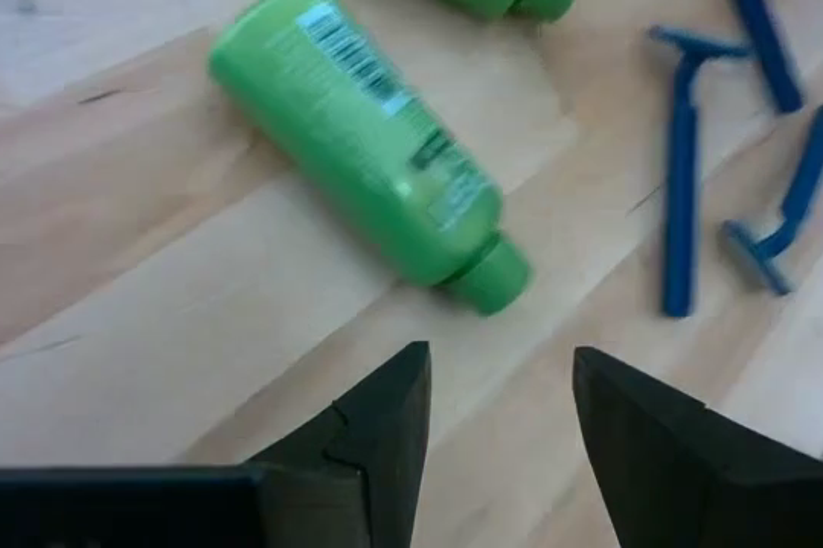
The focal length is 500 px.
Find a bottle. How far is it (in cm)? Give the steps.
Position in the image: (366, 145)
Edges: (330, 200), (429, 109)
Apparent size = sqrt((429 - 330)**2 + (200 - 109)**2) = 134 px
Actual size ~ 3.5 cm
Depth = focal length * actual size / apparent size = 500 * 3.5 / 134 = 13.1 cm
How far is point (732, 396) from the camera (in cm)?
20.3
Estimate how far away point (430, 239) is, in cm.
12.7
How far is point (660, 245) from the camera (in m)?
0.193
